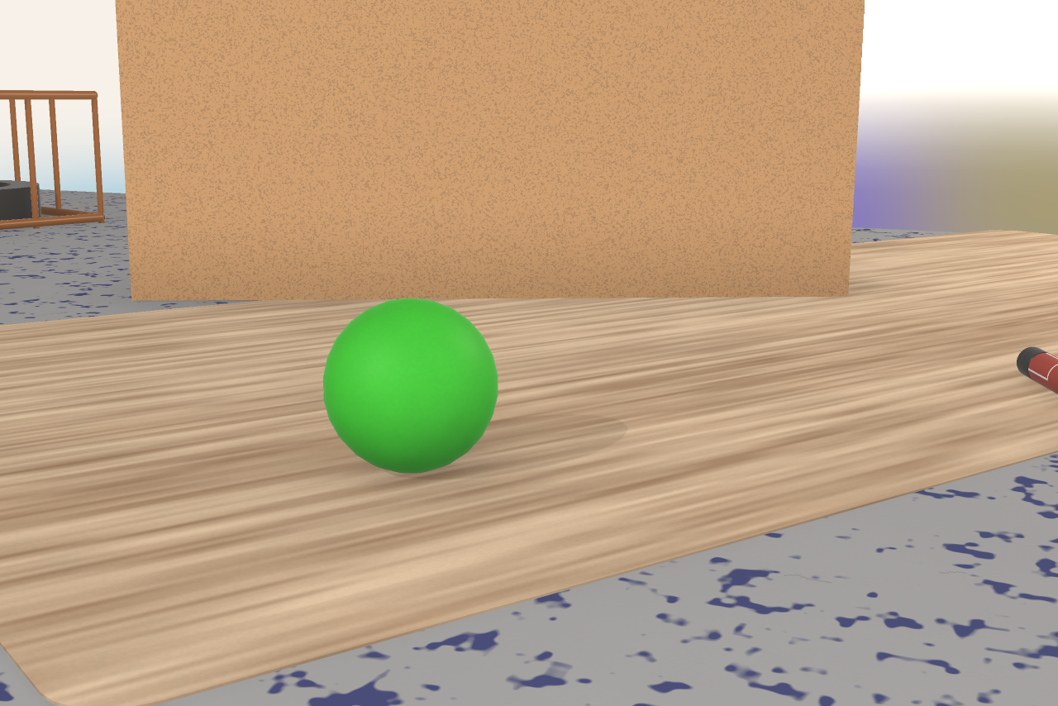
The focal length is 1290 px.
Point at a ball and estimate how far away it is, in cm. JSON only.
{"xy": [410, 385], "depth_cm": 27.1}
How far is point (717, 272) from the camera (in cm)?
54.4
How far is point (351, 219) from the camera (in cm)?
52.7
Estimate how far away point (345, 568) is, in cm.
23.4
